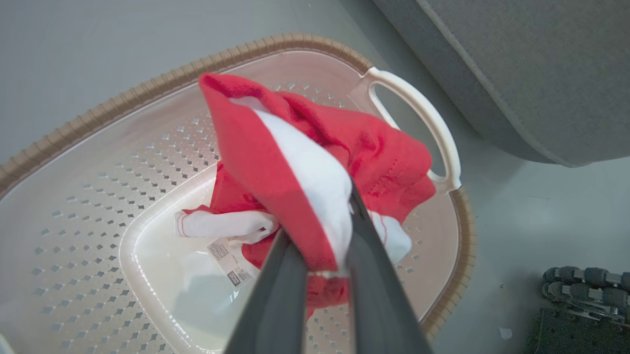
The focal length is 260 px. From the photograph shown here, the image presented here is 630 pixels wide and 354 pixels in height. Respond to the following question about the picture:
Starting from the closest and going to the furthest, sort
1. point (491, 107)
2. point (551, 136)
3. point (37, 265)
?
point (37, 265)
point (551, 136)
point (491, 107)

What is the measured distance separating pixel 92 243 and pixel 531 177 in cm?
58.7

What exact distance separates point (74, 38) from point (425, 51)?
444mm

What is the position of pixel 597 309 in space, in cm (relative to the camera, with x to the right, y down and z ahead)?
(32.7, 15.4, 27.5)

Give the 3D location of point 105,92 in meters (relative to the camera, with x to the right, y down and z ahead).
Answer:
(-0.251, -0.102, 0.304)

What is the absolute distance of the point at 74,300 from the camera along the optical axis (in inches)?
6.99

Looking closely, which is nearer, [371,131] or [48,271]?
[371,131]

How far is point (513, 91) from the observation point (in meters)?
0.26

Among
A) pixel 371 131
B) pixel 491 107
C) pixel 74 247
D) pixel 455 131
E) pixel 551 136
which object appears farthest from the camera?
pixel 455 131

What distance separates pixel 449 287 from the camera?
0.20 meters

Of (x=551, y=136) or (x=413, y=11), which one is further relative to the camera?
(x=413, y=11)

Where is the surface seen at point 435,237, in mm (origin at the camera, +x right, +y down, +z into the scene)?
(107, 53, 227)

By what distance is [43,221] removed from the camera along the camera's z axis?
0.15m

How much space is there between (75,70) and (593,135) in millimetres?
566

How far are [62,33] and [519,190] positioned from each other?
0.69 meters

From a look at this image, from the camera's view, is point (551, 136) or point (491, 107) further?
point (491, 107)

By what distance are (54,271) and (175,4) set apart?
1.138 ft

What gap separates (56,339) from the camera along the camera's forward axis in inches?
5.99

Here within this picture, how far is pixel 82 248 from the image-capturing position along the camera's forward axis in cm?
19.0

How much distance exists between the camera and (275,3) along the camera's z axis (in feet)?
1.23

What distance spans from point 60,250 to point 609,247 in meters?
0.76

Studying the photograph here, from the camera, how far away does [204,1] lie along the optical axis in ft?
1.16

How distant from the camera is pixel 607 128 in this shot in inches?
8.50
